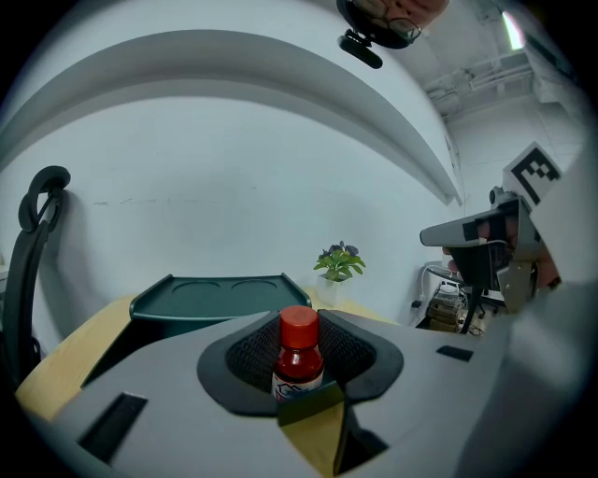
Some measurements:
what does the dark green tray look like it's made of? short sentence It looks like it's made of plastic.
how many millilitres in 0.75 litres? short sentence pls 0.75 litres is 750 millilitres.
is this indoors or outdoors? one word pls Indoors
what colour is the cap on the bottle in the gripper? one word Red
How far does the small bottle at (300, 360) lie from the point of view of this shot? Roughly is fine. Around 89 mm.
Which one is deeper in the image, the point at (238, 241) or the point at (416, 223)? The point at (416, 223) is more distant.
